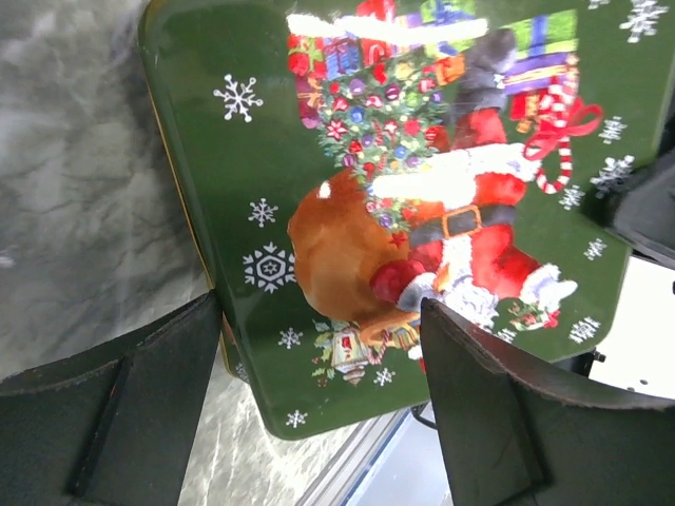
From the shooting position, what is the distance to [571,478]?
5.9 centimetres

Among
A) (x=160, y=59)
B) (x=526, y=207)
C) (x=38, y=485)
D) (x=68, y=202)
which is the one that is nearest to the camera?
(x=38, y=485)

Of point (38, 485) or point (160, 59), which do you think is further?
point (160, 59)

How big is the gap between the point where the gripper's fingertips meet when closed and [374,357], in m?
0.04

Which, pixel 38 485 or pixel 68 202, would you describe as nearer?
pixel 38 485

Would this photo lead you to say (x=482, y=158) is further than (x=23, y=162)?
Yes

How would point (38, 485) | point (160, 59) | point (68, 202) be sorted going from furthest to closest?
point (68, 202) → point (160, 59) → point (38, 485)

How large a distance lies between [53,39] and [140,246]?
6.7 centimetres

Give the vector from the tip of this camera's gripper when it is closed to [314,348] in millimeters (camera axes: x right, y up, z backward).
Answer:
(-2, -17, -6)

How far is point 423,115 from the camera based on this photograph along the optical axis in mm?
124

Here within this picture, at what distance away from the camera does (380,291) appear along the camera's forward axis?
5.88 inches

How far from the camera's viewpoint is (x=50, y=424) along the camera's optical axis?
0.199 feet

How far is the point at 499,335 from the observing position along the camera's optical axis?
17.4 cm

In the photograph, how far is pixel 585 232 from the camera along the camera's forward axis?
0.526 feet

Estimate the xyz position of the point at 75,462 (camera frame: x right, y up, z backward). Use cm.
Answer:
(-4.3, -3.4, -6.7)

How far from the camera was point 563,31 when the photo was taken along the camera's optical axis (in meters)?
0.12

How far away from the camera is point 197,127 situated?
0.11 m

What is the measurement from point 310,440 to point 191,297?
0.17 meters

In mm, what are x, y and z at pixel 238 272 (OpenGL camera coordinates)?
(-32, -6, -135)

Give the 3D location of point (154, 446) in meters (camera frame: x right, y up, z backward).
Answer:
(-0.043, -0.045, -0.096)

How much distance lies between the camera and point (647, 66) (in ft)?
0.44

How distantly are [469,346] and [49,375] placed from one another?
8.7 centimetres

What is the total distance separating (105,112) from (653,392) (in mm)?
508

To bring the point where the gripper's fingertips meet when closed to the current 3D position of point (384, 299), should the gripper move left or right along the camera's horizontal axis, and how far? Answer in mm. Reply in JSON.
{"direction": "right", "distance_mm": 24}

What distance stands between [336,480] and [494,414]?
1.040 ft

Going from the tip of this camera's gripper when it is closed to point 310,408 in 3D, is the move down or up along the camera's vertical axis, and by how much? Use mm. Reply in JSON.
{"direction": "down", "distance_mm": 45}

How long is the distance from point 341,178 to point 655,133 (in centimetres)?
11.7
